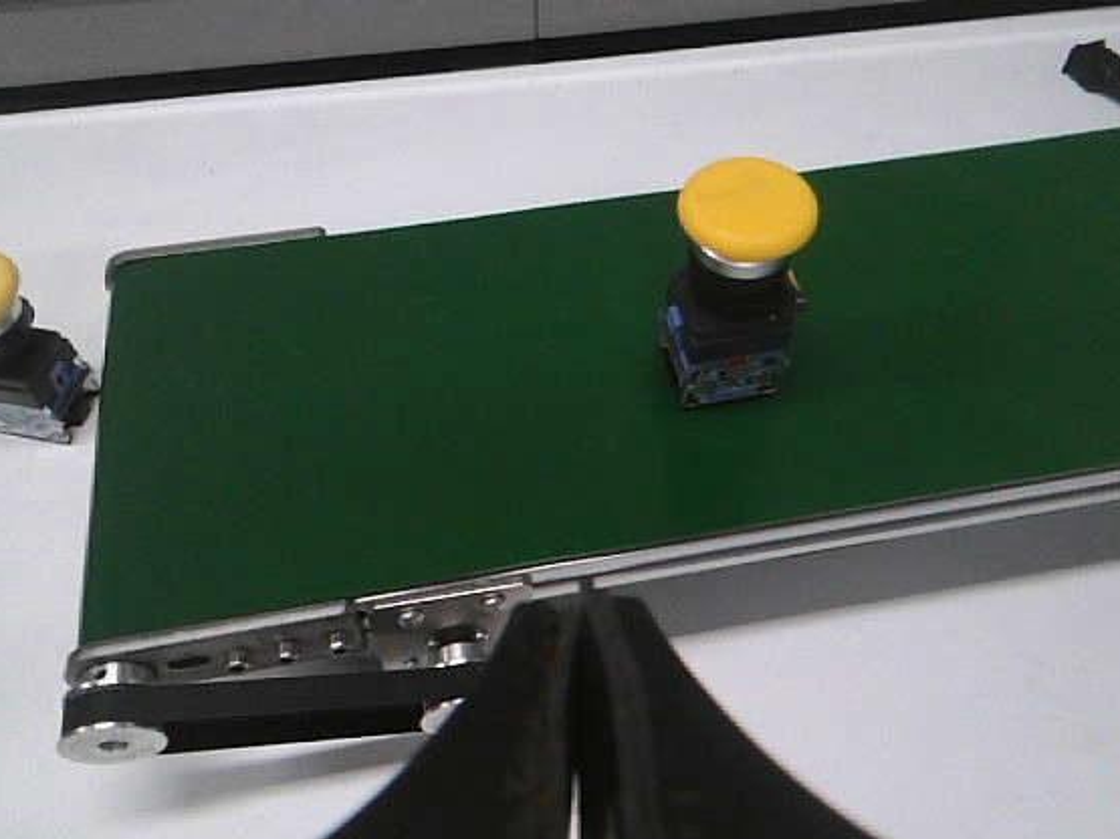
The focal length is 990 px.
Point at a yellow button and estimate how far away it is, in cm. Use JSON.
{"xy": [747, 210], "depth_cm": 27.8}
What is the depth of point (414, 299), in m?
0.354
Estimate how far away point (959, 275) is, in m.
0.360
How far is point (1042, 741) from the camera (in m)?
0.335
